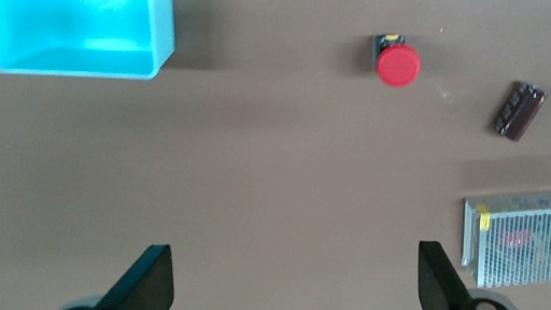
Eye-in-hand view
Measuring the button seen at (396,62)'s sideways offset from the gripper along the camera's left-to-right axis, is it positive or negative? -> positive
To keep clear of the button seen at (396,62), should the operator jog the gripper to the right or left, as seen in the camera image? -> left
